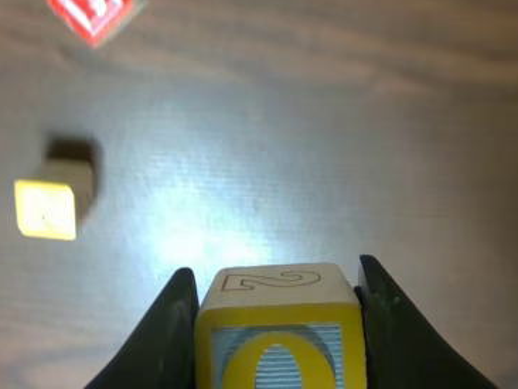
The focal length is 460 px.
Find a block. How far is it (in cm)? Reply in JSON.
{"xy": [278, 324], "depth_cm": 7.7}
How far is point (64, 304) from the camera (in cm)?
29.5
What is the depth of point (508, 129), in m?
0.26
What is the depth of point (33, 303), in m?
0.29
